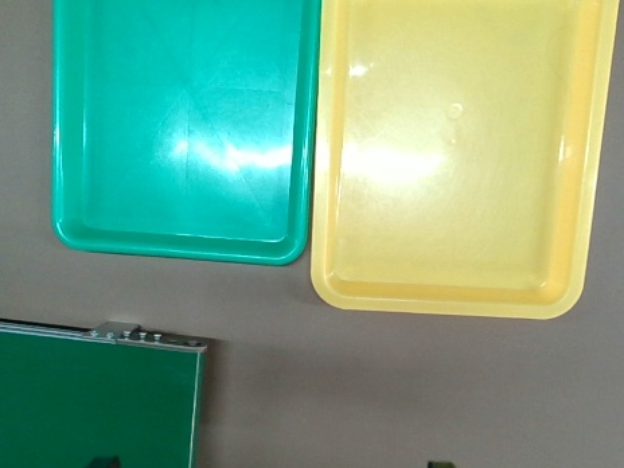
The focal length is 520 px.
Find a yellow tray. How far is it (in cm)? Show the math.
Position in the image: (463, 74)
Edge pixels: (318, 127), (600, 140)
Size in pixels = sqrt((600 - 318)^2 + (140 - 127)^2) = 282 px
Physical size: about 26.4 cm
Distance = focal length * physical size / size in pixels = 520 * 26.4 / 282 = 48.7 cm
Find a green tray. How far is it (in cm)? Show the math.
Position in the image: (188, 57)
Edge pixels: (54, 112), (314, 112)
Size in pixels = 314 - 54 = 260 px
Physical size: about 24.9 cm
Distance = focal length * physical size / size in pixels = 520 * 24.9 / 260 = 49.8 cm
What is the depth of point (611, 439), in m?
0.551
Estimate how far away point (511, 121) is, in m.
0.506
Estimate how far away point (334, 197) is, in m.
0.510
